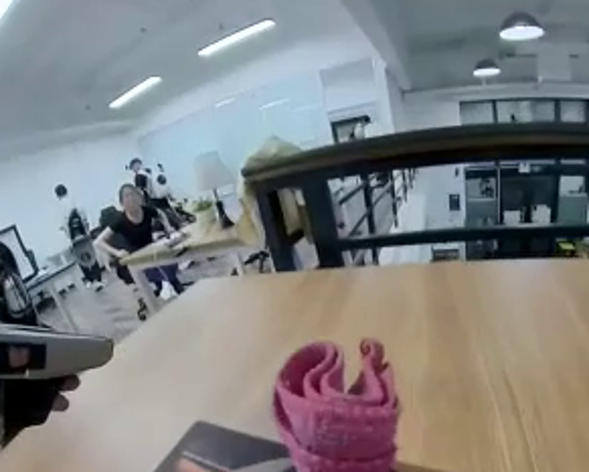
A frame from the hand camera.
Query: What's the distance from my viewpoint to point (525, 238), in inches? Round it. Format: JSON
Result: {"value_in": 23}
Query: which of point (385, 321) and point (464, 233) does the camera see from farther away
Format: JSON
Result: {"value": "point (464, 233)"}
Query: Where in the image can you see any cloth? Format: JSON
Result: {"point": [337, 432]}
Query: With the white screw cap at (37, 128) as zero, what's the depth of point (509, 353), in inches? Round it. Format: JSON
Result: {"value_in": null}
